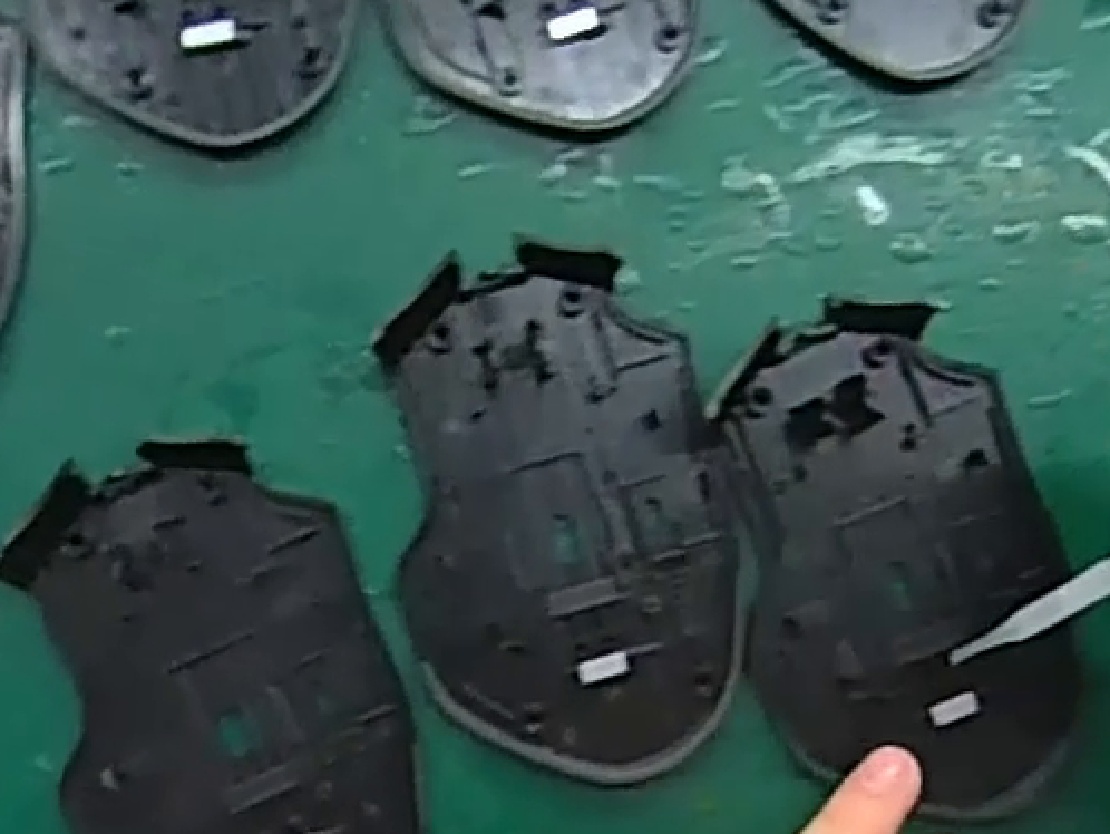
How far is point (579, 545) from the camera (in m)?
0.293
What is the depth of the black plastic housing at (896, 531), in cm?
29.9
